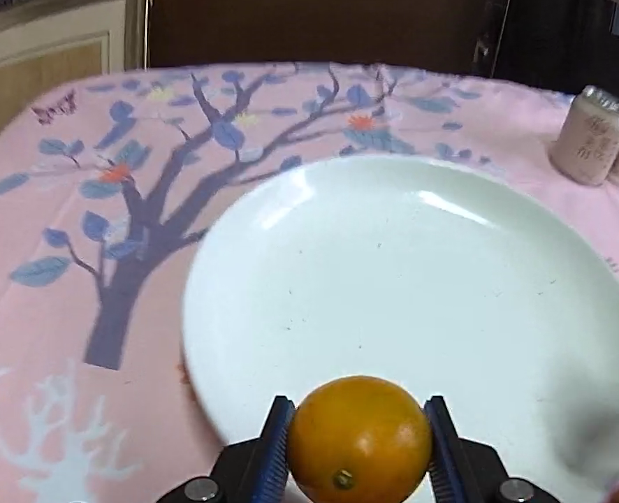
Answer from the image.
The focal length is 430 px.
Tell me how far into the scene the point at <121, 18> sits, measured from the camera. A rough figure will do.
Answer: 87 centimetres
Quick one: how much further out is the plate seen at <293, 234> than the point at <191, 331>? A rough figure will do.
Answer: 8 centimetres
What depth would a depth sensor at the camera report for the point at <336, 9>? A rough figure will do.
Answer: 93 centimetres
